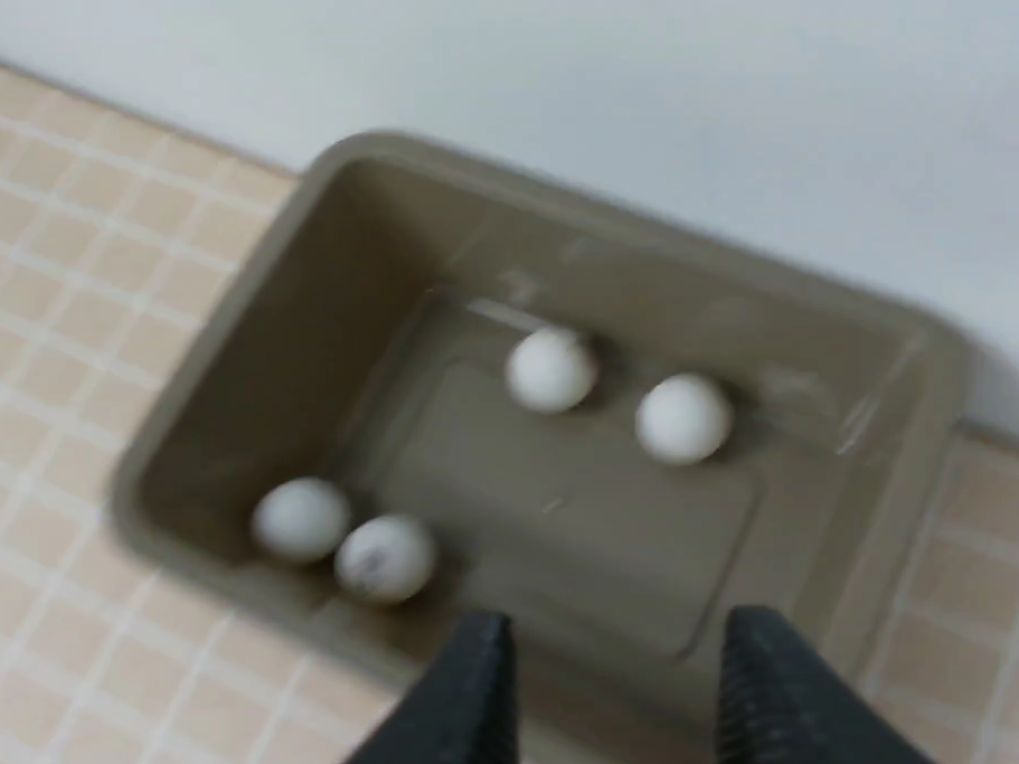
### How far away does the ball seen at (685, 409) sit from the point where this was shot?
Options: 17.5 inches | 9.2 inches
17.5 inches

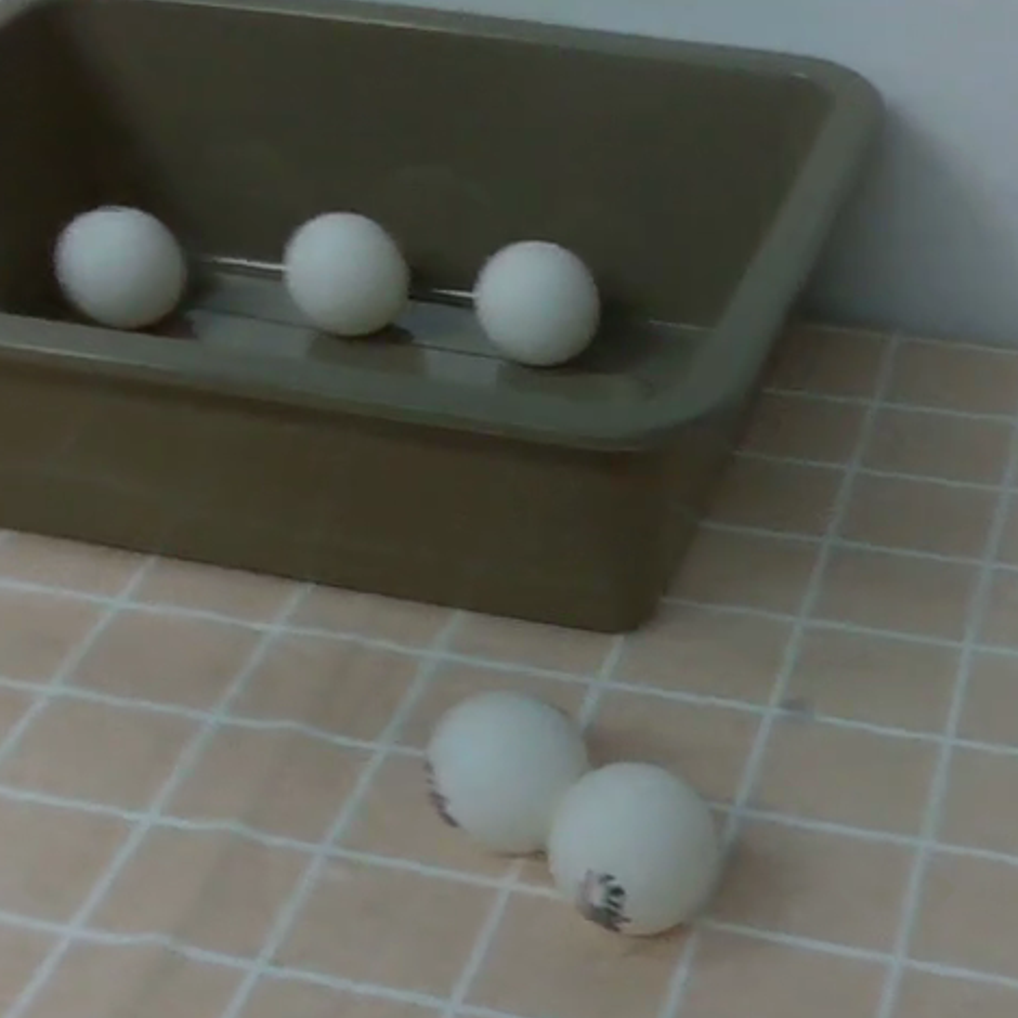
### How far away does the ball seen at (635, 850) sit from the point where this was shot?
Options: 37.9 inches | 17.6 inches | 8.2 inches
17.6 inches

